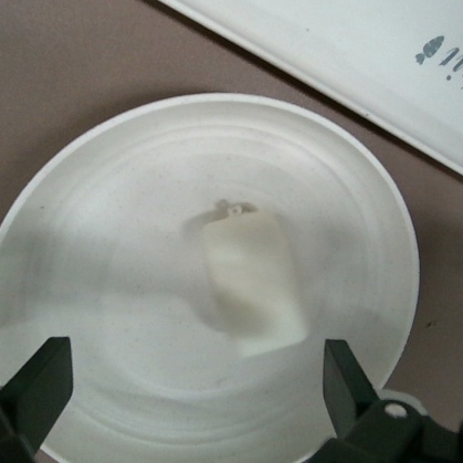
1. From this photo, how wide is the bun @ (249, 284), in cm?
3.9 cm
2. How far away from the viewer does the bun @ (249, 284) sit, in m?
Somewhere near 0.204 m.
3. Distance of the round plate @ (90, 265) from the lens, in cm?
I'd say 19.0 cm.
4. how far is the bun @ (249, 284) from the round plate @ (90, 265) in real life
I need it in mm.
Best guess: 74 mm.
